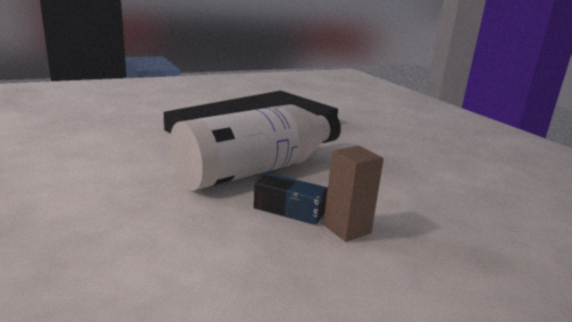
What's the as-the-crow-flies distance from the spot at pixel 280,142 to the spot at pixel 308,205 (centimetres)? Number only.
7.7
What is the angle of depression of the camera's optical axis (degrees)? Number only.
23
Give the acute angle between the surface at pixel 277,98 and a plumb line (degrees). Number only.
90
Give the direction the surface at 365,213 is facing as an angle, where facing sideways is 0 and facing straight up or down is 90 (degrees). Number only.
0
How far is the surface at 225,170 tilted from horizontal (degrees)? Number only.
76
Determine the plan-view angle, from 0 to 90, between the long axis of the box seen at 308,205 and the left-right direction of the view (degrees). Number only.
23
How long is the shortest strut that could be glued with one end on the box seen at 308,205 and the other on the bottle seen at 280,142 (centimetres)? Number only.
2.0
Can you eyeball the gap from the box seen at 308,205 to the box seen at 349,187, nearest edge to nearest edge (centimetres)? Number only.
0.5
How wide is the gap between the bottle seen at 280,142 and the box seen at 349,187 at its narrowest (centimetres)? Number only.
7.8
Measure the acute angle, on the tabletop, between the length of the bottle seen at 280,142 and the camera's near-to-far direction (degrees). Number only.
50
